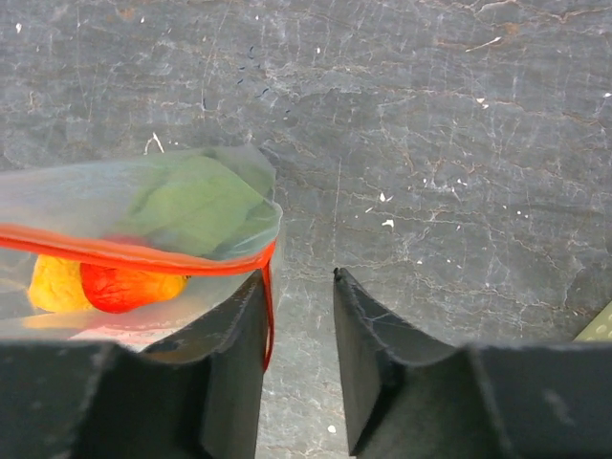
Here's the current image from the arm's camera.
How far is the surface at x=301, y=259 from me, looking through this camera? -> about 0.361m
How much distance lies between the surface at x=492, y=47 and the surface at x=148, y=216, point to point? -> about 0.366m
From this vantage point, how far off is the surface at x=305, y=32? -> about 0.368m
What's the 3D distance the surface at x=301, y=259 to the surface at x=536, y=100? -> about 0.264m
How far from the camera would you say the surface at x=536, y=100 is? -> about 0.342m
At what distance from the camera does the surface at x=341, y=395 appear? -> about 0.352m
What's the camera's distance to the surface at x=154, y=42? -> about 0.386m
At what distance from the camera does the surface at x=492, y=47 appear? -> about 0.348m
